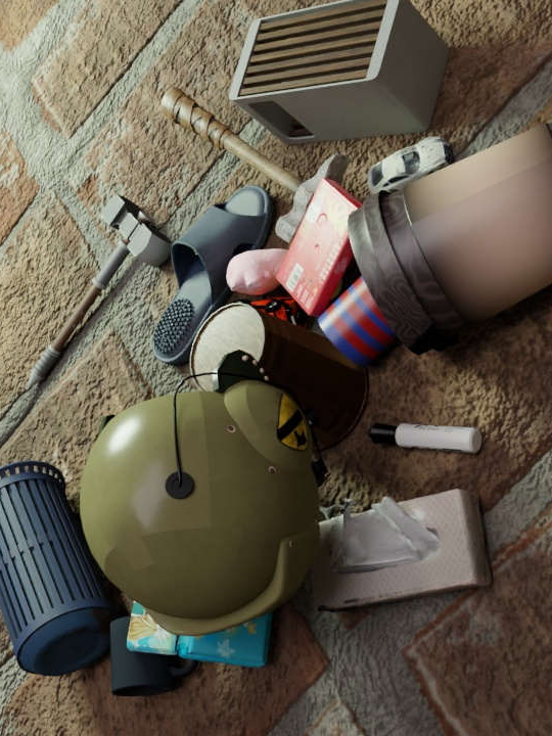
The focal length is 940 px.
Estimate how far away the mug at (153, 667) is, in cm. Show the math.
Edges: (110, 662), (197, 662)
Physical span across the view ≈ 9.9 cm
Span in pixels = 197 - 110 = 87 px
Distance from the camera = focal length * physical span / span in pixels = 940 * 9.9 / 87 = 107.0 cm
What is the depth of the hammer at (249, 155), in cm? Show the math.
Edges: (165, 91), (299, 225)
Physical span across the view ≈ 24.1 cm
Span in pixels = sqrt((299 - 165)^2 + (225 - 91)^2) = 190 px
Distance from the camera = focal length * physical span / span in pixels = 940 * 24.1 / 190 = 119.2 cm
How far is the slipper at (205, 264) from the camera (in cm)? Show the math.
Edges: (261, 187), (153, 351)
Physical span across the view ≈ 25.5 cm
Span in pixels = sqrt((261 - 153)^2 + (351 - 187)^2) = 196 px
Distance from the camera = focal length * physical span / span in pixels = 940 * 25.5 / 196 = 122.3 cm
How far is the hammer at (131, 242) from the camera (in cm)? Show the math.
Edges: (114, 195), (28, 390)
Physical span across the view ≈ 31.5 cm
Span in pixels = sqrt((114 - 28)^2 + (390 - 195)^2) = 213 px
Distance from the camera = focal length * physical span / span in pixels = 940 * 31.5 / 213 = 139.0 cm
